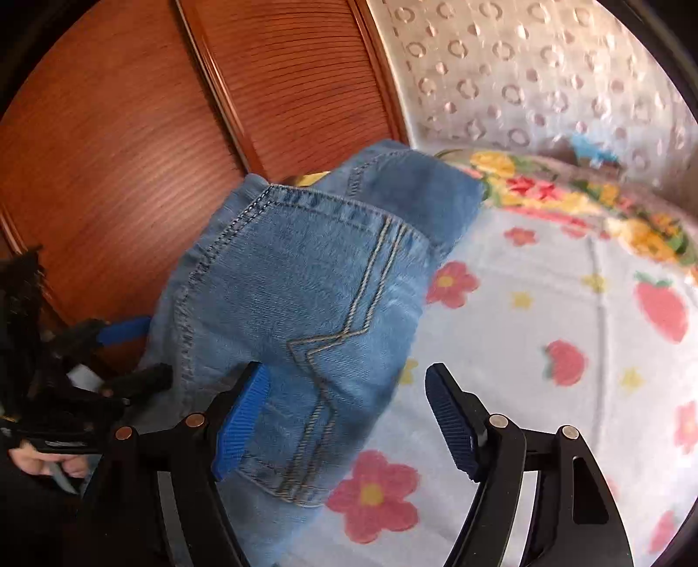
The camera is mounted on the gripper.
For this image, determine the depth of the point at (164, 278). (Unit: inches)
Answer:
26.6 in
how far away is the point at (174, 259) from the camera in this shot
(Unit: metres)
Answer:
0.682 m
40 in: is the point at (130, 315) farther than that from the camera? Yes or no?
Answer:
no
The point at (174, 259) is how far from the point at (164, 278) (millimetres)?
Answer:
61 mm
